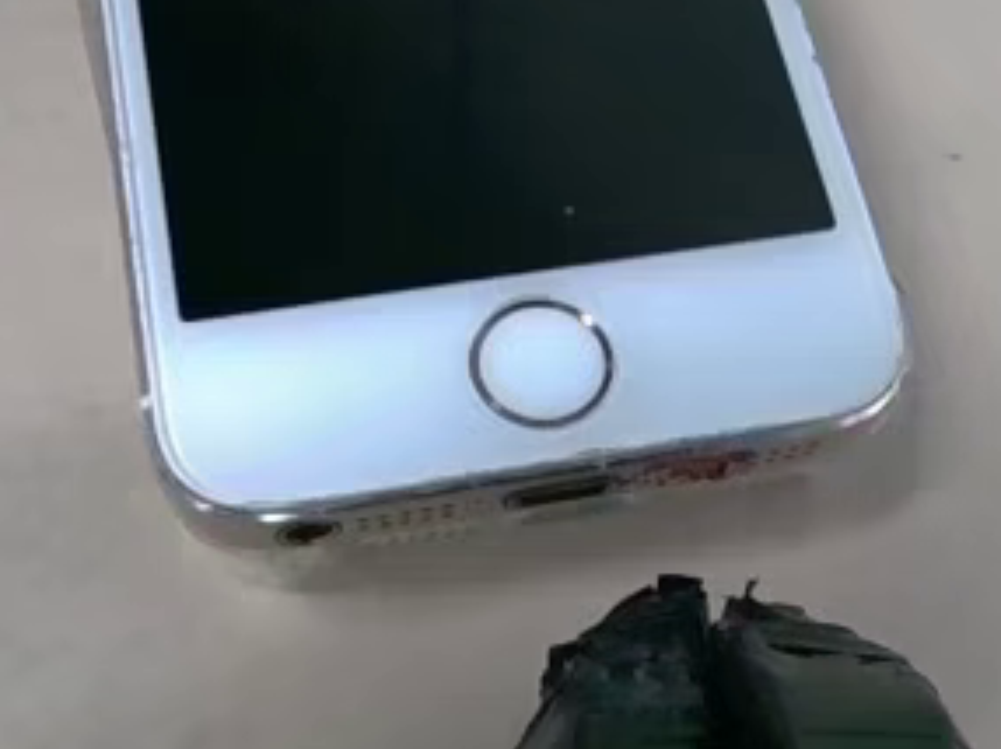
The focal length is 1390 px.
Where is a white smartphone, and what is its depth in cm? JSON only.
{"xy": [502, 232], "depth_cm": 11.0}
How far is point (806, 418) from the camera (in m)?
0.11
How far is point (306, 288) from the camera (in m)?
0.11
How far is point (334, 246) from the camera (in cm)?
10.8
